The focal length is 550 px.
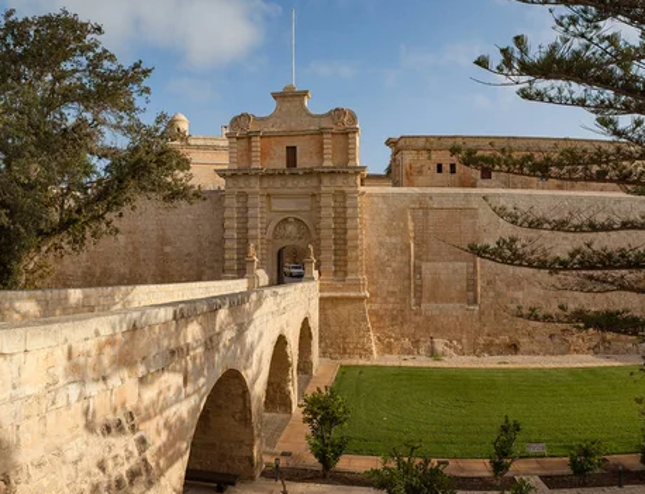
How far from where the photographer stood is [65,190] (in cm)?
1388

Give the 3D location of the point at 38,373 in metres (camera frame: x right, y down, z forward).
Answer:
(-1.77, 0.79, 3.59)

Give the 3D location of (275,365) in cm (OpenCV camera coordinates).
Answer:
(-110, 278, 1322)

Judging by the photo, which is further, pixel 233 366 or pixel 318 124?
pixel 318 124

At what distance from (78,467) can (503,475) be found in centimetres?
784

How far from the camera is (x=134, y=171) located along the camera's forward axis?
14.1 m

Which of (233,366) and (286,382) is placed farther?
(286,382)

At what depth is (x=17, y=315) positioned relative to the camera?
873cm

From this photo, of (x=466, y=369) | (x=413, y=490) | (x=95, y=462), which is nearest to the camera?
(x=95, y=462)

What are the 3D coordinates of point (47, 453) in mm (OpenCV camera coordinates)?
(-1747, 1315, 3671)

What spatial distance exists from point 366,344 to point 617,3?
14714 millimetres

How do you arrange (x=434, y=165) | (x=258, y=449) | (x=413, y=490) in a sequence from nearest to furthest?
(x=413, y=490), (x=258, y=449), (x=434, y=165)

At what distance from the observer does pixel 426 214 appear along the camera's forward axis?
67.8 feet

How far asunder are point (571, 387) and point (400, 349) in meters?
6.47

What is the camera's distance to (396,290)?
67.5ft

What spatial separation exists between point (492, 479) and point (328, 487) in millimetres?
2911

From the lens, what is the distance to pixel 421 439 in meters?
11.6

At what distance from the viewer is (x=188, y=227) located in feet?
71.6

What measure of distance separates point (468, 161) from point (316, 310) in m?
11.7

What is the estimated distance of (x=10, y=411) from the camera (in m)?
3.35

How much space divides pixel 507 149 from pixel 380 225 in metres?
13.0

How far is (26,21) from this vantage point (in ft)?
42.8

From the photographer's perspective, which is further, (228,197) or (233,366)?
(228,197)
